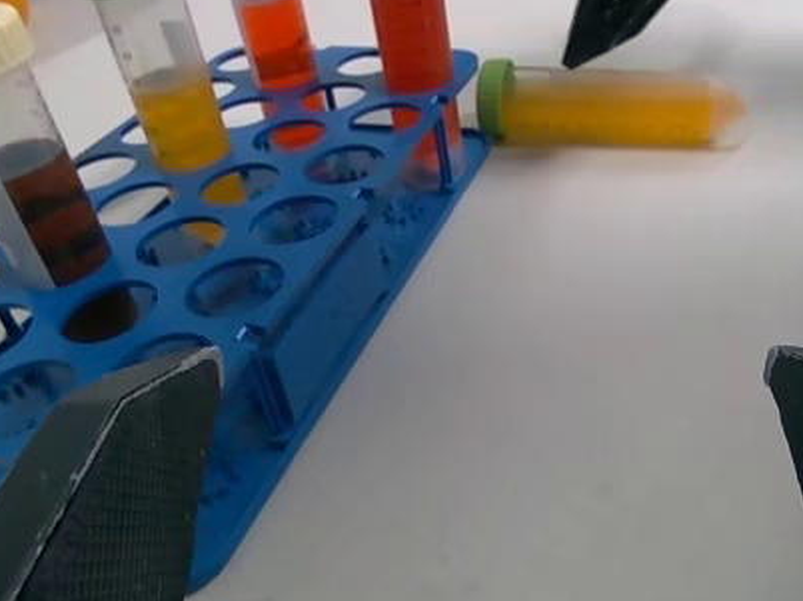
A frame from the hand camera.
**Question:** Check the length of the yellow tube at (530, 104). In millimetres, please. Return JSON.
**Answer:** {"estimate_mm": 111}

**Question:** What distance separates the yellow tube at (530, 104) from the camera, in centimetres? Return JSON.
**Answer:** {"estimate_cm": 35.3}

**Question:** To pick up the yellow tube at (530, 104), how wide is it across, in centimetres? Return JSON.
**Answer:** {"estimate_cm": 3.3}

